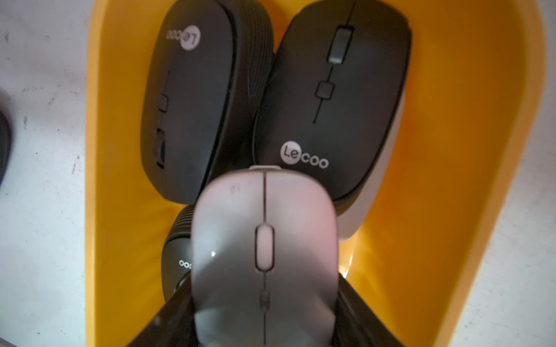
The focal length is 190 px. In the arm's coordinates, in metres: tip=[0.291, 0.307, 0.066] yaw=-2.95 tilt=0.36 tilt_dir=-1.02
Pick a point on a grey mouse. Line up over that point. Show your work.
Grey mouse: pixel (265, 240)
Where the gripper would land: (270, 284)
Error right in the image ≈ -0.001 m
Error up in the image ≈ 0.026 m
Image right, in the arm's axes = (cos(yaw), sin(yaw)) = (cos(-2.95), sin(-2.95)) = (-0.982, -0.190)
Image up, in the arm's axes = (-sin(yaw), cos(yaw)) = (0.190, -0.982)
Move = error right · image right + error up · image up = -0.001 · (-0.982, -0.190) + 0.026 · (0.190, -0.982) = (0.006, -0.025) m
New position = tip + move = (0.291, 0.307) + (0.006, -0.025) = (0.297, 0.282) m
Length of the move = √(0.006² + (-0.025)²) = 0.026 m
Already lined up (within 0.02 m)? 0.026 ≥ 0.02, so no
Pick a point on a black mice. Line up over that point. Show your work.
Black mice: pixel (193, 104)
Where the gripper would land: (270, 284)
Error right in the image ≈ -0.033 m
Error up in the image ≈ 0.078 m
Image right, in the arm's axes = (cos(yaw), sin(yaw)) = (cos(-2.95), sin(-2.95)) = (-0.982, -0.190)
Image up, in the arm's axes = (-sin(yaw), cos(yaw)) = (0.190, -0.982)
Move = error right · image right + error up · image up = -0.033 · (-0.982, -0.190) + 0.078 · (0.190, -0.982) = (0.047, -0.070) m
New position = tip + move = (0.291, 0.307) + (0.047, -0.070) = (0.338, 0.237) m
Length of the move = √(0.047² + (-0.070)²) = 0.084 m
Already lined up (within 0.02 m)? 0.084 ≥ 0.02, so no
